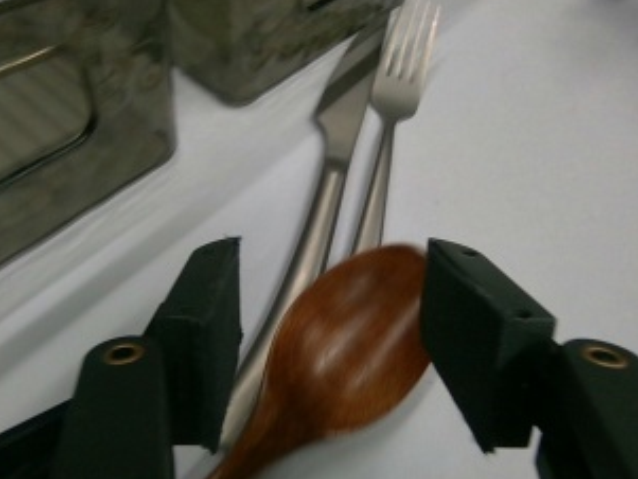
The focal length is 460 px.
> The point at (488, 26) — depth? Report lengths in mm. A rough figure will do. Just the number.
278
> Not the pixel distance, the real one: how far is the point at (266, 344) from the point at (85, 210)? Report lengths in mm. A rough figure will do. Just the number.
80
> I want the one farther from the camera, the point at (374, 28) or the point at (257, 32).
point at (374, 28)
> What's the range from the camera to the point at (280, 83)? Report lengths in mm. A rough figure will do. Just the number.
215
> If I'm looking through this camera, how far away is the point at (85, 210)? Report lengths in mm. A rough figure will do. Just the number.
157
> Of the point at (289, 240) and the point at (266, 344), which one is farther from the camera?
point at (289, 240)
